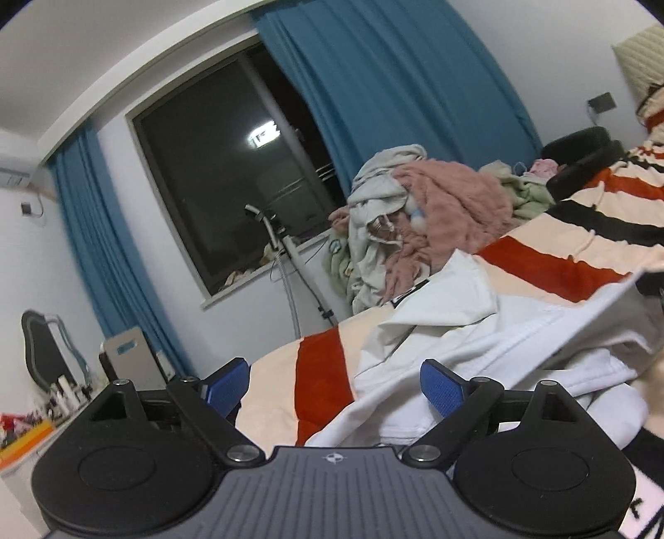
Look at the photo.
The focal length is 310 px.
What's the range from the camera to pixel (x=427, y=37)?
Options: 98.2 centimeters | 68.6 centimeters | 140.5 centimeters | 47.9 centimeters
140.5 centimeters
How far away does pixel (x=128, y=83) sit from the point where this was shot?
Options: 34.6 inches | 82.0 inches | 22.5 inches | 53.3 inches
53.3 inches
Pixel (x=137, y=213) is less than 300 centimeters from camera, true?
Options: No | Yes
Yes
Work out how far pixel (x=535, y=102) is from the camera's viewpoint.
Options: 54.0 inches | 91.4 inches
54.0 inches
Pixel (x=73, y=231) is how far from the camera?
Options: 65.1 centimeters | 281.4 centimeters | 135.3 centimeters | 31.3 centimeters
135.3 centimeters
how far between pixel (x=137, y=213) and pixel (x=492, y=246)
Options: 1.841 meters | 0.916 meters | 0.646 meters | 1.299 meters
1.841 meters
